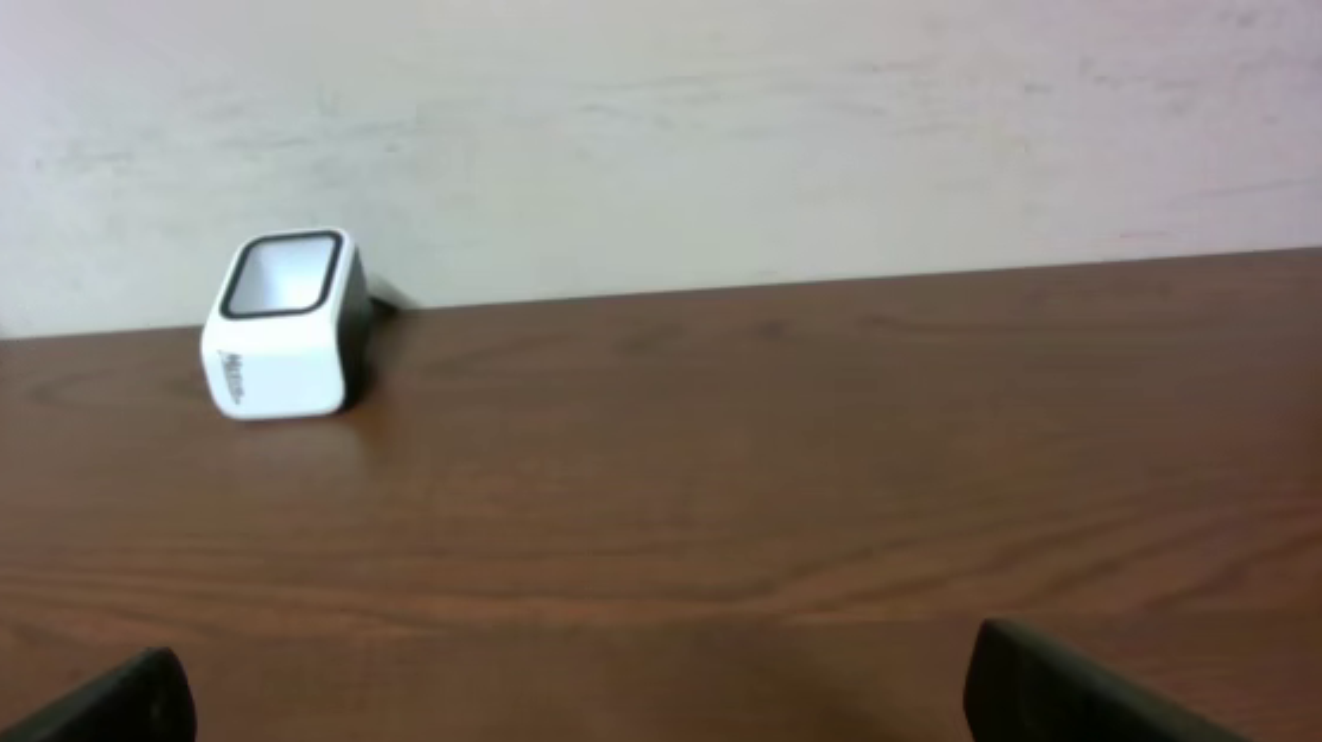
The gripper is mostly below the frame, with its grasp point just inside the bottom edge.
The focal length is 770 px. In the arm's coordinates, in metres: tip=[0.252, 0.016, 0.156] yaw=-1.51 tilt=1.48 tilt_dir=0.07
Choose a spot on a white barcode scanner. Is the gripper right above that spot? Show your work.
White barcode scanner: pixel (291, 319)
Going straight down, the gripper lands: below the picture
Gap right in the picture: about -0.176 m
Gap up in the picture: about 0.371 m
Picture right, in the arm's axes = (cos(yaw), sin(yaw)) = (cos(-1.51), sin(-1.51)) = (0.061, -0.998)
Picture up, in the arm's axes = (-sin(yaw), cos(yaw)) = (0.998, 0.061)
Move = gap right * picture right + gap up * picture up = -0.176 * (0.061, -0.998) + 0.371 * (0.998, 0.061) = (0.360, 0.198) m
New position = tip + move = (0.252, 0.016) + (0.360, 0.198) = (0.612, 0.214) m
Length of the move = sqrt(0.360^2 + 0.198^2) = 0.411 m
Lined up (within 0.02 m)? 0.411 >= 0.02, so no
